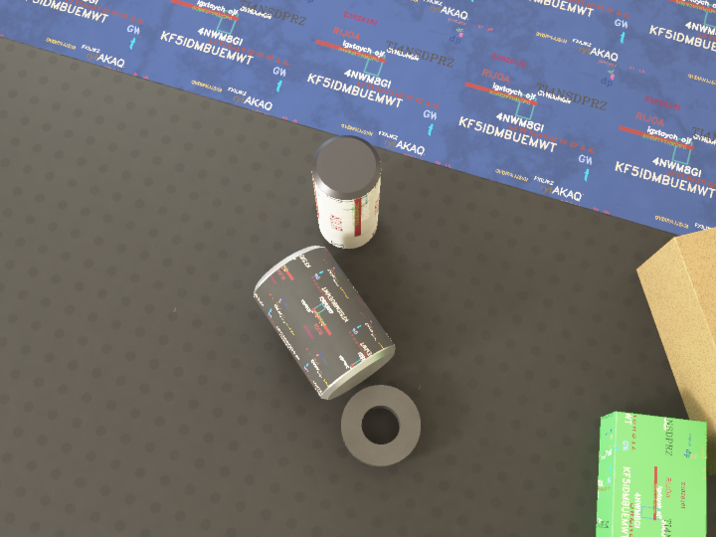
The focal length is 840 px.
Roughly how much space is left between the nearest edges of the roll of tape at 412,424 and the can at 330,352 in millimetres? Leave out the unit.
7
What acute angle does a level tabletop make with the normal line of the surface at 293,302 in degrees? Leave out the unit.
67
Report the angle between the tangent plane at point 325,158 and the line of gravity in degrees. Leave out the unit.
90
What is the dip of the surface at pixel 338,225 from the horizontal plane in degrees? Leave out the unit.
90
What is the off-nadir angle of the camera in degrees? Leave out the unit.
16
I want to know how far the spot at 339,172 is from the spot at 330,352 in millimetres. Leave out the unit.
141
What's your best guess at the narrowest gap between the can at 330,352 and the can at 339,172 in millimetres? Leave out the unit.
15
